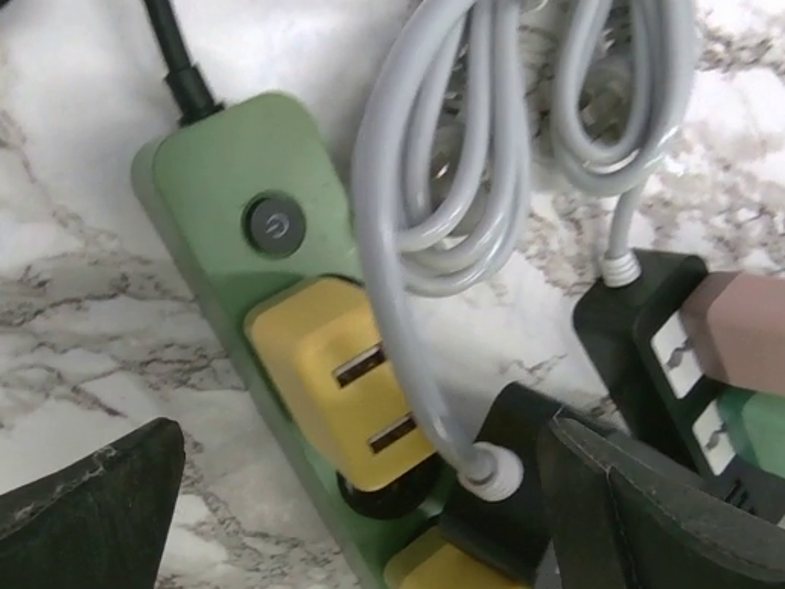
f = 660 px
(1) After a horizontal flip of this frame, like a selfie preview, where would the green strip at [219, 163] appear: left or right?
A) left
B) right
Solution: B
(2) If a waterline drawn on the image rose steadily from its bottom edge, which of the yellow plug at [344, 382] or the green strip at [219, 163] would it reach first?
A) the green strip
B) the yellow plug
Solution: B
(3) Which direction, right or left, would the yellow plug at [344, 382] need to go to end up on the other side of the green strip at [219, 163] as seen by the camera?
A) left
B) right
Solution: A
